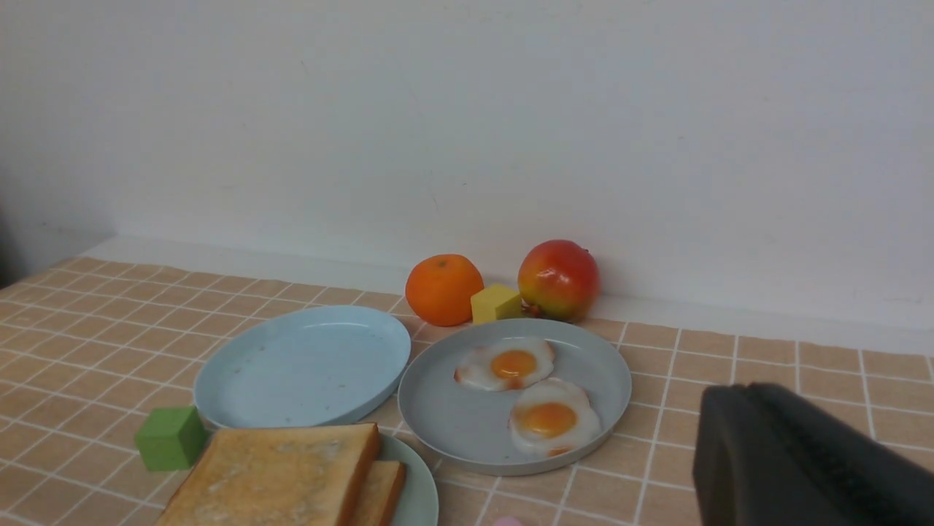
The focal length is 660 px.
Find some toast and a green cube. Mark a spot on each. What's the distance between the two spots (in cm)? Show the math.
Toast: pixel (277, 477), depth ≈ 42.7 cm
Green cube: pixel (170, 439), depth ≈ 49.6 cm
Offset in the image plane ≈ 10.1 cm
Depth offset = 49.6 - 42.7 = 6.9 cm
Distance = sqrt(offset in the image plane^2 + depth offset^2) = sqrt(10.1^2 + 6.9^2) = 12.2 cm
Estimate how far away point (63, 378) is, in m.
0.64
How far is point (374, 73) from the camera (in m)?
0.66
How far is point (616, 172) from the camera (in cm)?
61.3
